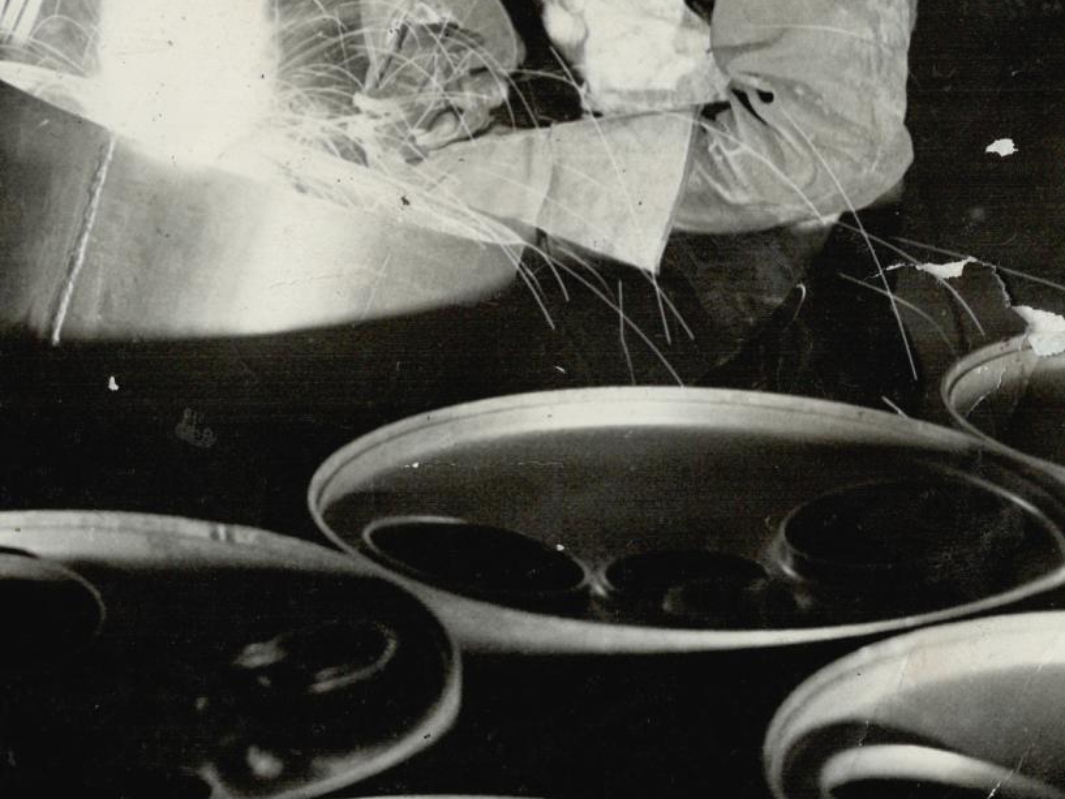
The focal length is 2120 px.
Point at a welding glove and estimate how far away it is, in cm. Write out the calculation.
Position in the image: (574, 183)
Endpoints: (398, 174), (683, 183)
Apparent span = √((683 - 398)² + (183 - 174)²) = 285 px
Actual span ≈ 23.6 cm
Distance = focal length × actual span / apparent span = 2120 × 23.6 / 285 = 175.6 cm
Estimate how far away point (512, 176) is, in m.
1.760
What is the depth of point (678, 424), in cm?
179.2
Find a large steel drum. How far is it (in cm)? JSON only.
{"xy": [171, 236], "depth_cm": 173.4}
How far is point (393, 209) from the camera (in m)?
1.766
